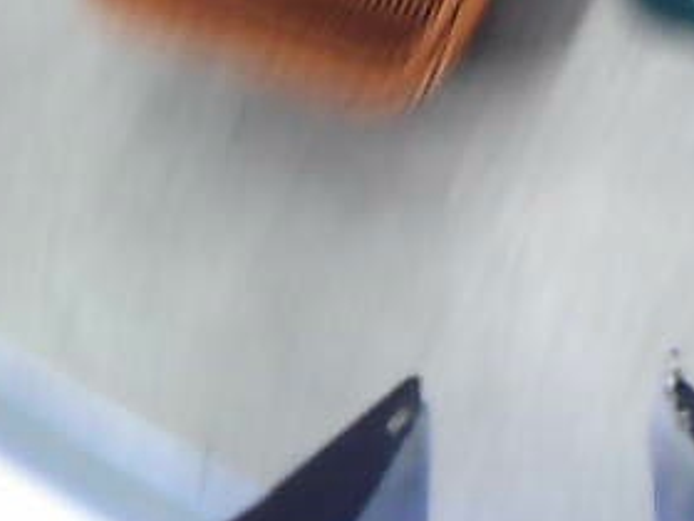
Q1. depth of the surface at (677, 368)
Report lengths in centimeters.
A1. It's 39.5 cm away.

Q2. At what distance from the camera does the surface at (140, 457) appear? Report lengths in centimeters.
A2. Roughly 50.6 cm.

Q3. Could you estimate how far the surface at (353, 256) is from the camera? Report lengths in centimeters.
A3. That's 47.5 cm.

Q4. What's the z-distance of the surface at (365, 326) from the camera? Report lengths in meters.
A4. Estimated at 0.465 m.

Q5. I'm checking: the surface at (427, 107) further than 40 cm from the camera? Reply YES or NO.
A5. YES.

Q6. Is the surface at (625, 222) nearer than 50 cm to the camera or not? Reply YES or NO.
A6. YES.

